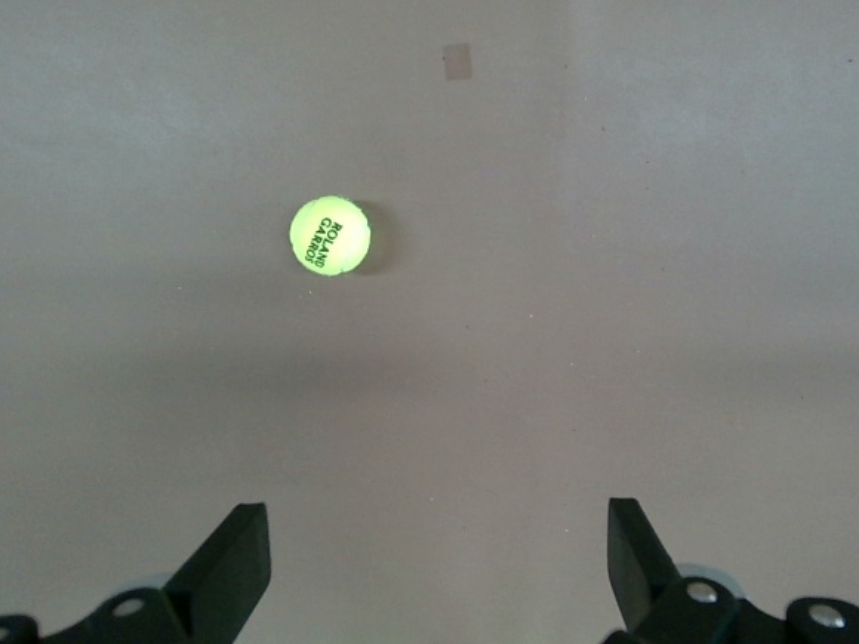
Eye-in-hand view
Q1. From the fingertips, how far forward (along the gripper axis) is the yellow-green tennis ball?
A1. 32.3 cm

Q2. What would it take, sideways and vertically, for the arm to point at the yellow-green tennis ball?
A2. left by 11.3 cm and up by 8.3 cm

